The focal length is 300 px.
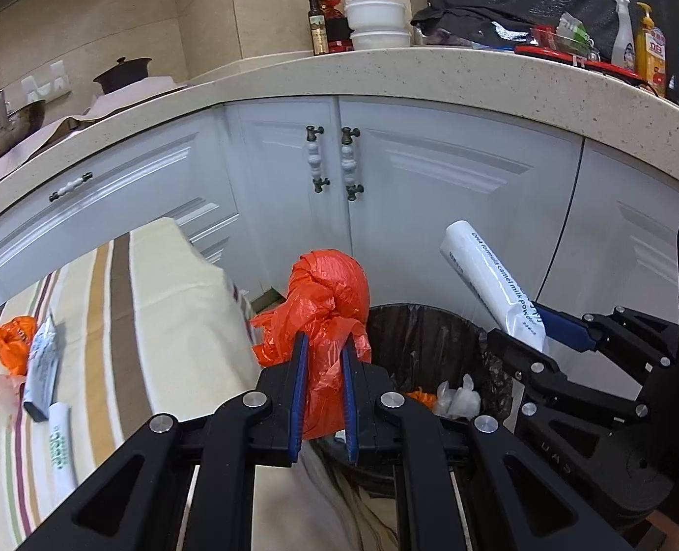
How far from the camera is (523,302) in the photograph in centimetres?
16.4

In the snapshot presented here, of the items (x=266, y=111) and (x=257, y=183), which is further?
(x=257, y=183)

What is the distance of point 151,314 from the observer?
0.231 m

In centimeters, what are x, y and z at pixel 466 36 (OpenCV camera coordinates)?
(34.7, -62.9, 56.2)

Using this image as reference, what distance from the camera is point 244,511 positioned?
0.150 feet

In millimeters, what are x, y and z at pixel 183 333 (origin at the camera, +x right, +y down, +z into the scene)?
(-121, 46, 212)

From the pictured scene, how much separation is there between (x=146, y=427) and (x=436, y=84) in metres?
0.346

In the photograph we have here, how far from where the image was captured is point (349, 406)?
8.1 centimetres

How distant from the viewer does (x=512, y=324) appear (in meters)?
0.158

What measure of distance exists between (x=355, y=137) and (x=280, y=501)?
44.4 cm

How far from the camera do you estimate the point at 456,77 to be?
0.779 ft

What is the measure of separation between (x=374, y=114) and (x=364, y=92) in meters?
0.046

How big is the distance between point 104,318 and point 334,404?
10.10 inches

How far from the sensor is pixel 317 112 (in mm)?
439

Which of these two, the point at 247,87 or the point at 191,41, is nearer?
the point at 247,87

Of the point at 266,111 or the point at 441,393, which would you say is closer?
the point at 441,393

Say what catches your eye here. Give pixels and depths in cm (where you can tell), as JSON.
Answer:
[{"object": "striped tablecloth", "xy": [138, 324], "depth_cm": 22.2}, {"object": "trash bin", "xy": [428, 338], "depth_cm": 44.8}, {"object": "knotted orange plastic bag", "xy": [329, 294], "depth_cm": 13.5}, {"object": "white sachet", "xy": [62, 441]}, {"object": "speckled countertop", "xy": [423, 73], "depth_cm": 26.1}, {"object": "grey sachet", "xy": [42, 368]}]

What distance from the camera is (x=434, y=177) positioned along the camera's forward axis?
364 mm
